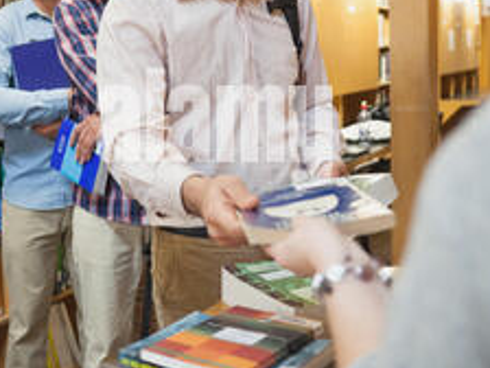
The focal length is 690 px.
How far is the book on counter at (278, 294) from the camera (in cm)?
139.5
